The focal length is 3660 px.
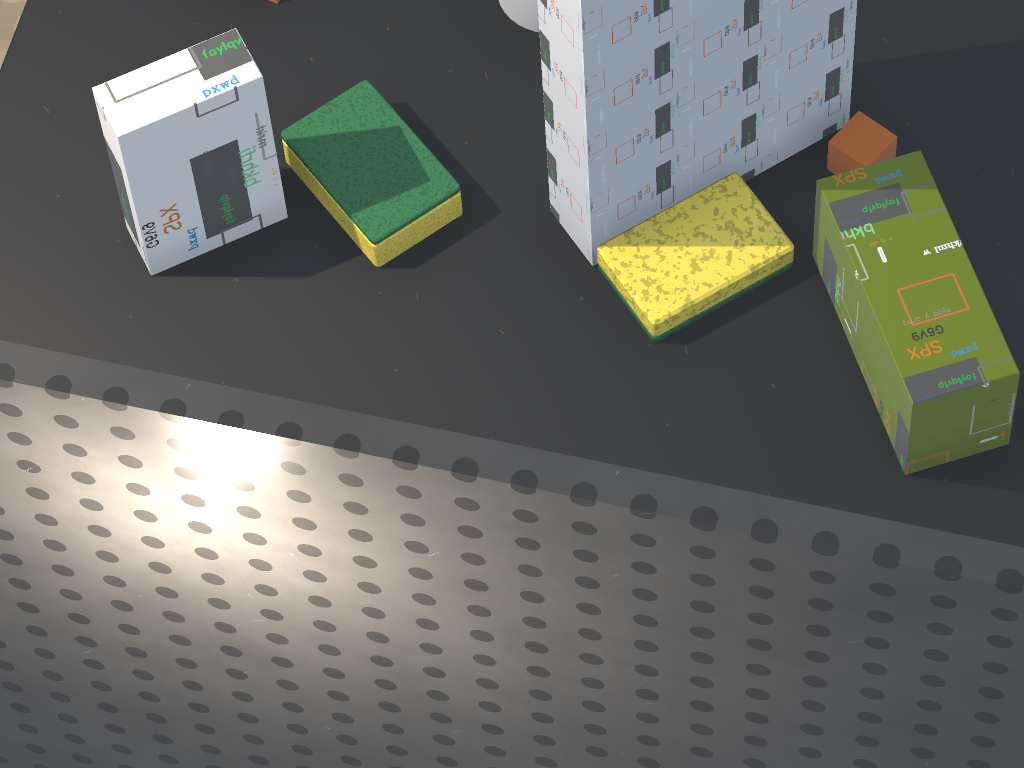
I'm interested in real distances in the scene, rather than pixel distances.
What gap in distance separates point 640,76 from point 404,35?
0.292m

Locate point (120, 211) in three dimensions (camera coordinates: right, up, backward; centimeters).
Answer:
(-25.6, 11.3, -238.7)

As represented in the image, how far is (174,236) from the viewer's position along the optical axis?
2.336m

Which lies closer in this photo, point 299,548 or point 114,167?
point 299,548

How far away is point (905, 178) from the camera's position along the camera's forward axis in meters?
2.268

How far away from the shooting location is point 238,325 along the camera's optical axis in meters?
2.340

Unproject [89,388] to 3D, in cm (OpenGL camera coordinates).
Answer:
(-19.3, -0.2, -167.4)

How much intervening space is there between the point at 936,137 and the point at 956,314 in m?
0.209

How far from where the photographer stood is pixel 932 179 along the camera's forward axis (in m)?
2.266

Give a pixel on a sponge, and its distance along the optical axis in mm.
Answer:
(695, 256), 2323 mm

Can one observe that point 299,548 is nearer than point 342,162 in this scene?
Yes

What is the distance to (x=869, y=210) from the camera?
2.257 meters

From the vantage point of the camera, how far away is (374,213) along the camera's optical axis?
2338mm

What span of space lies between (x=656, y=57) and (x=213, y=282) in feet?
1.144

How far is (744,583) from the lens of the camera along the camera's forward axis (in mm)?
1667

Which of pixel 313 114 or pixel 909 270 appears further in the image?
pixel 313 114

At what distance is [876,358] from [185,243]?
45.1cm

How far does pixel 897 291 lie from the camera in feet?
7.307
